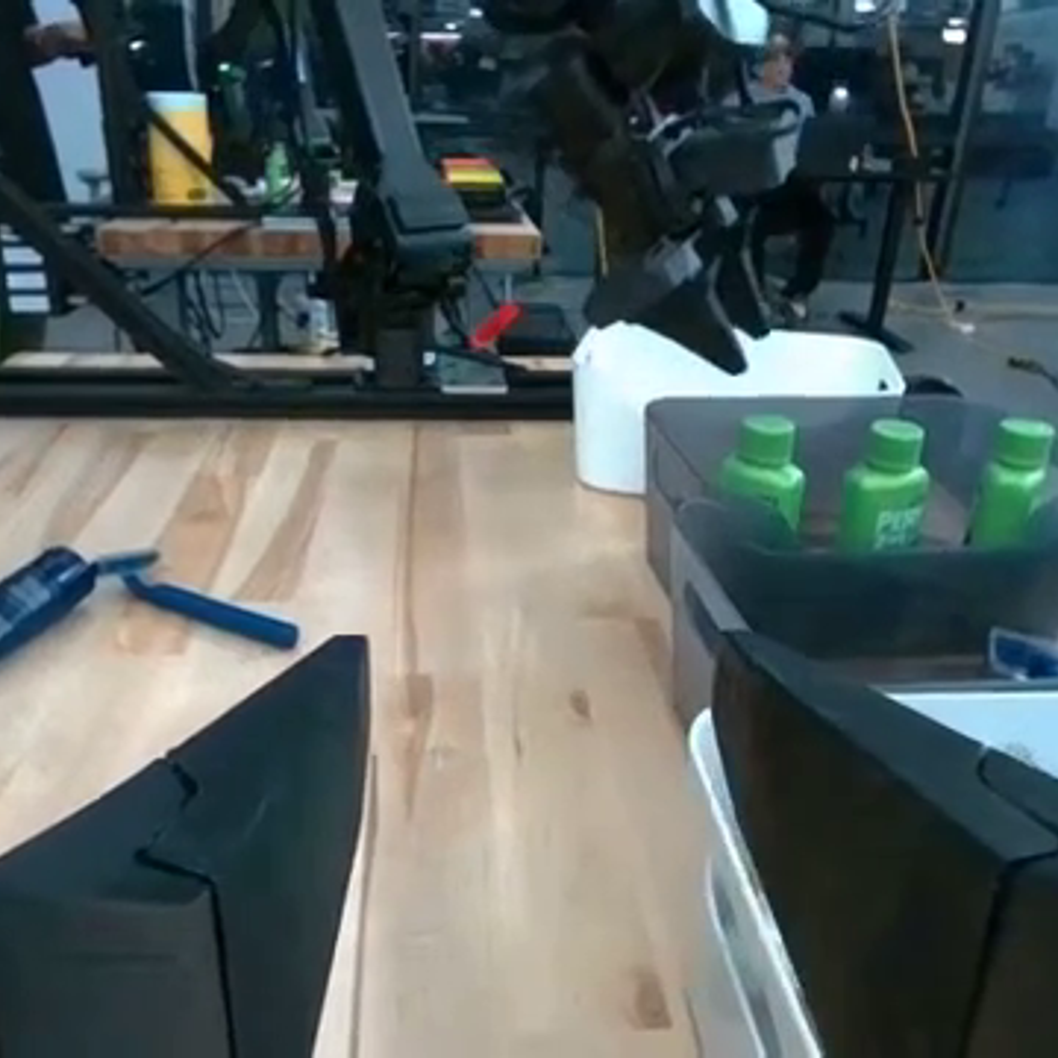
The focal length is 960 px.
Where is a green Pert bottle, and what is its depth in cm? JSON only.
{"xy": [759, 474], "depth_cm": 41.5}
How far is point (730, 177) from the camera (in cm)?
51.8
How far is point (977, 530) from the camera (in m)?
0.436
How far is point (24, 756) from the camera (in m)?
0.360
